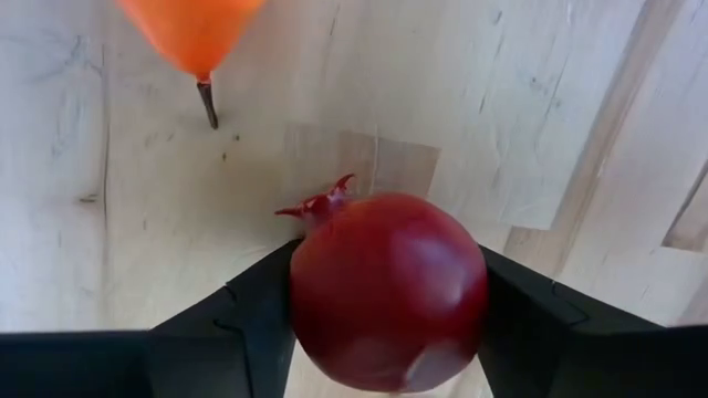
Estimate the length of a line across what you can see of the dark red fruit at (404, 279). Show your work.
Real span ≈ 4.4 cm
Opposite edges: (290, 295), (486, 269)
Span in pixels = √((486 − 290)² + (295 − 269)²) = 198 px
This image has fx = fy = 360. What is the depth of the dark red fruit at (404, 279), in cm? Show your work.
Distance from the camera = focal length × real span ÷ span in pixels = 360 × 4.4 ÷ 198 = 8.0 cm
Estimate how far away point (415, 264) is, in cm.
7.4
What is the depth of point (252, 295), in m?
0.071
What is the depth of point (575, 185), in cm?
11.0
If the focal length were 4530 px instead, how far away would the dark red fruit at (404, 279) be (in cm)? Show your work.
Distance from the camera = focal length × real span ÷ span in pixels = 4530 × 4.4 ÷ 198 = 100.7 cm
